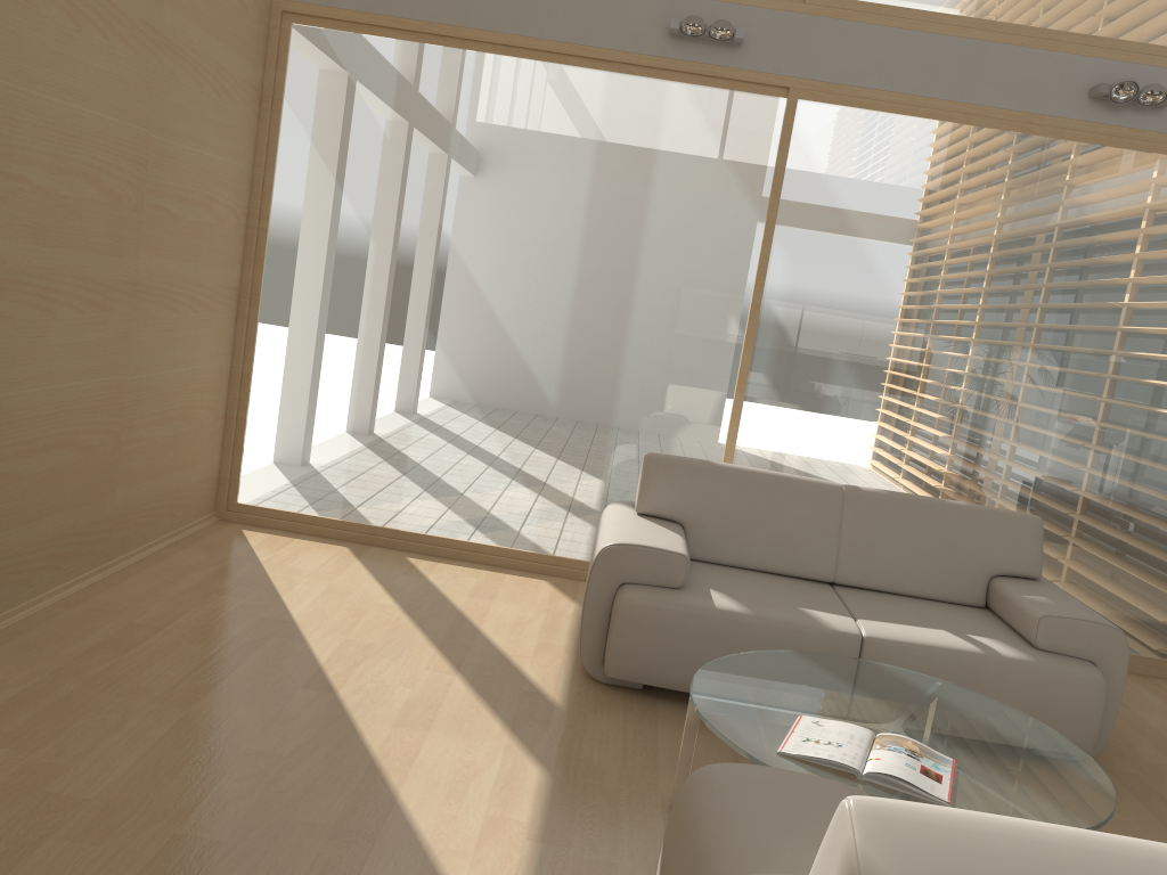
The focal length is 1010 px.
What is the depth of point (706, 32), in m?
4.85
